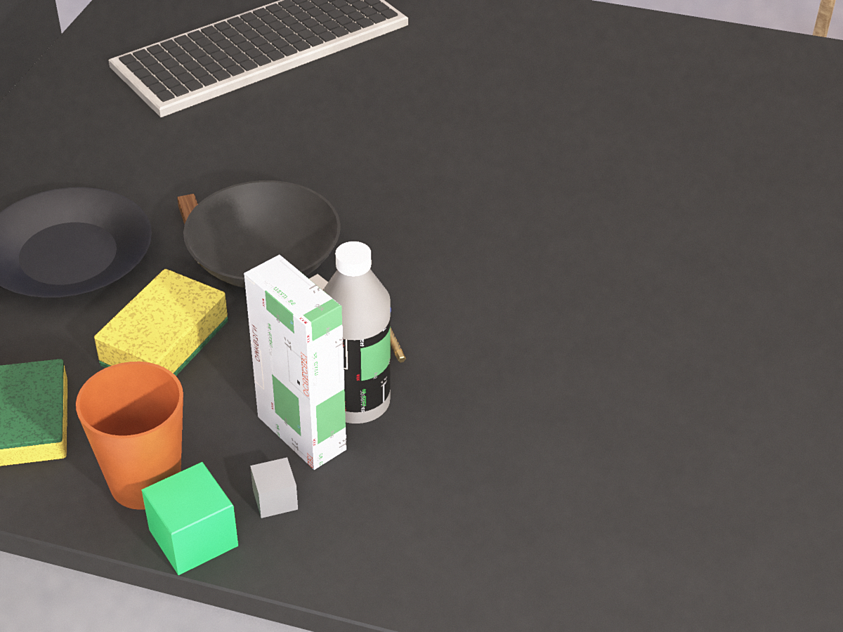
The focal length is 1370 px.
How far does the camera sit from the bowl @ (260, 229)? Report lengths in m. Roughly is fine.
1.4

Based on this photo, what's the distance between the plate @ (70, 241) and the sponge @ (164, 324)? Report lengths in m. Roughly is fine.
0.2

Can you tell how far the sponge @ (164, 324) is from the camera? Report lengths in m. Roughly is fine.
1.3

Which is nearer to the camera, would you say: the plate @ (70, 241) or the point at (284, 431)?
point at (284, 431)

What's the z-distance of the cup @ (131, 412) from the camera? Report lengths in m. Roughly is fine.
1.2

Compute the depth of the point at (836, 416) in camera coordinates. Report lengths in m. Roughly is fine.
1.3

